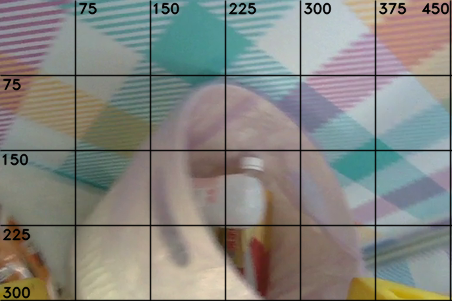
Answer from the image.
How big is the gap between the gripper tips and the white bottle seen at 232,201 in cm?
Around 24.5 cm
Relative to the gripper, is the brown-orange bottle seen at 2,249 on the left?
Yep
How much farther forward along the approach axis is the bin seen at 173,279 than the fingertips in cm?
Around 13.7 cm
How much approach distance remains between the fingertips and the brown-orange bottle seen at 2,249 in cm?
Around 23.1 cm
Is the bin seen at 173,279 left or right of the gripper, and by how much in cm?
Left by 1.7 cm
